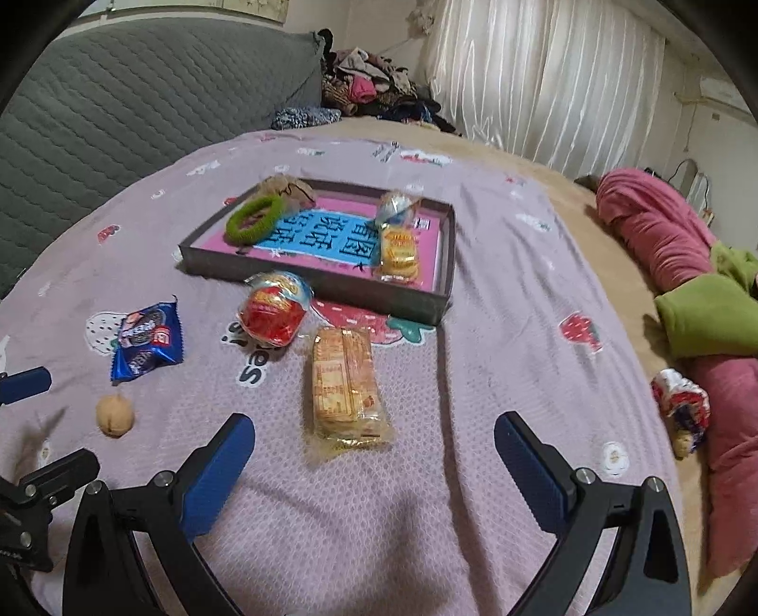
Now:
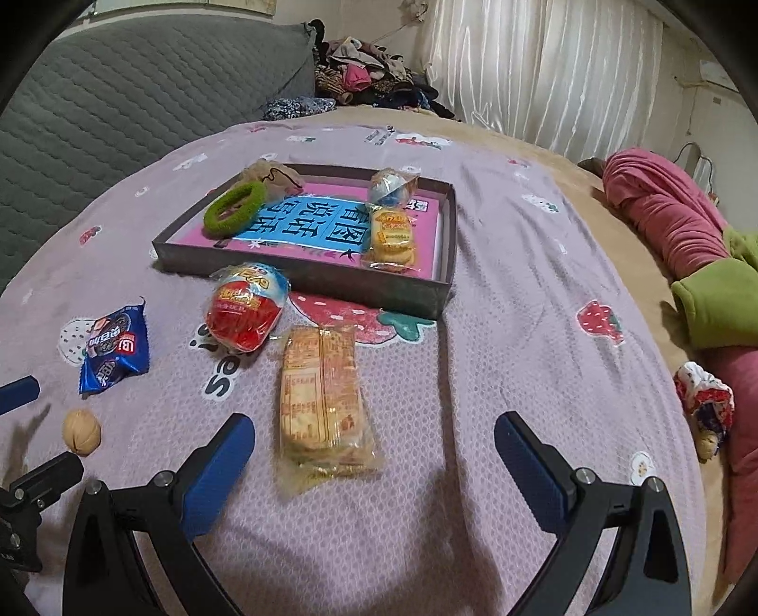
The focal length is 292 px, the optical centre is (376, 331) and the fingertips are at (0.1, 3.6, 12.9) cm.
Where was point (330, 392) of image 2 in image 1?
[354, 378]
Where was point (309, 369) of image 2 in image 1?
[336, 361]
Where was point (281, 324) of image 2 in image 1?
[304, 325]
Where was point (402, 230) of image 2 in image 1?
[408, 247]
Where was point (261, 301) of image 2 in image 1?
[291, 304]
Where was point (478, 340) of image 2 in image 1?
[471, 344]
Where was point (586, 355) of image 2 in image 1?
[565, 359]
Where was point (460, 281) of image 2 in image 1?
[457, 293]
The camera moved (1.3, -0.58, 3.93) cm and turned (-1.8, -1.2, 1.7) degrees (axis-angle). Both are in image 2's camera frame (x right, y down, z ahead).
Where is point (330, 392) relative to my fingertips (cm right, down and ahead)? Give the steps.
Match in image 1: (354, 378)
Lens distortion: small
Corrected for the turn = (354, 378) rotated by (1.8, 1.2, -1.7) degrees = (361, 369)
Disparity in x = 361 - 330 = 31 px
Pixels from centre = 361 - 376 = -15 px
Depth = (focal length * move right - pixels from centre * move ahead) / disparity = (292 * 1.3 - (-15) * 3.93) / 31 = (379.6 - (-58.95)) / 31 = 438.55 / 31 = 14.1 cm
Right of the camera = (x - centre x) * depth / focal length = (330 - 376) * 14.1 / 292 = -2.2 cm
Down from the camera = (y - centre y) * depth / focal length = (392 - 331) * 14.1 / 292 = 2.9 cm
Offset = (right, down, depth) - fingertips = (-2.2, 2.9, 14.1) - (0.1, 3.6, 12.9) = (-2.3, -0.7, 1.2) cm
Would closing now pinch that exact spot? maybe
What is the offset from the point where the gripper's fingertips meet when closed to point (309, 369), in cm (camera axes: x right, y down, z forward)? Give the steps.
Match in image 1: (336, 361)
Lens distortion: small
Corrected for the turn = (336, 361) rotated by (1.8, 1.2, -1.7) degrees = (343, 353)
Disparity in x = 343 - 309 = 34 px
Pixels from centre = 343 - 376 = -33 px
Depth = (focal length * move right - pixels from centre * move ahead) / disparity = (292 * 1.3 - (-33) * 3.93) / 34 = (379.6 - (-129.69)) / 34 = 509.29 / 34 = 15.0 cm
Right of the camera = (x - centre x) * depth / focal length = (309 - 376) * 15.0 / 292 = -3.4 cm
Down from the camera = (y - centre y) * depth / focal length = (369 - 331) * 15.0 / 292 = 2.0 cm
Offset = (right, down, depth) - fingertips = (-3.4, 2.0, 15.0) - (0.1, 3.6, 12.9) = (-3.5, -1.6, 2.1) cm
Would closing now pinch that exact spot? no
